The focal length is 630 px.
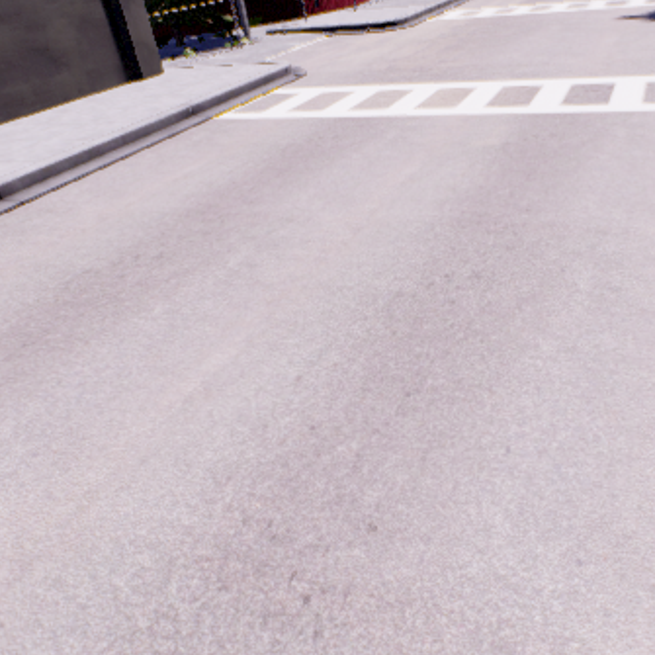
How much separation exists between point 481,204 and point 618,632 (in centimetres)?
583

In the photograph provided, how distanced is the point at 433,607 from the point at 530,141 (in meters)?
8.34

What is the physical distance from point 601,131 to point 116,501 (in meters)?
8.88

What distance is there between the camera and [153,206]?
941cm

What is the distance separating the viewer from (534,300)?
5.45 m

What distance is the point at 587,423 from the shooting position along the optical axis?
154 inches

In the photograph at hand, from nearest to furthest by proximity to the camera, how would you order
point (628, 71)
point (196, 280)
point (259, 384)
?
point (259, 384)
point (196, 280)
point (628, 71)

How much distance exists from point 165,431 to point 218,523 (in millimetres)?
1120

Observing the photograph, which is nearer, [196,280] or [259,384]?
[259,384]

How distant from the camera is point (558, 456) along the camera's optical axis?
3707mm

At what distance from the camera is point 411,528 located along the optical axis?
343cm

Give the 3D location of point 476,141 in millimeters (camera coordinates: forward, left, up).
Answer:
(10050, -2412, 2896)

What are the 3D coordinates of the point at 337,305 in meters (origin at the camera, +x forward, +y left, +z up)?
(5.94, -0.13, 0.17)

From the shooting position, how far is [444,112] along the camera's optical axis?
1203 cm

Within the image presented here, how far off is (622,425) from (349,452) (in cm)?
182

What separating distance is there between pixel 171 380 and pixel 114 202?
17.6 ft

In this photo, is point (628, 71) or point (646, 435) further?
point (628, 71)

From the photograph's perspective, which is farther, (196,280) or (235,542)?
(196,280)

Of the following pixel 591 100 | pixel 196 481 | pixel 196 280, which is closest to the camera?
pixel 196 481

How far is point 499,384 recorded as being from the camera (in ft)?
14.6

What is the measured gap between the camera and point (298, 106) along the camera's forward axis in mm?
14176

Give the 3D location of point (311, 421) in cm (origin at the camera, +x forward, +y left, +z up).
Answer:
(447, 9, -69)

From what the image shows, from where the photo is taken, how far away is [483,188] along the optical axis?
8.13 metres
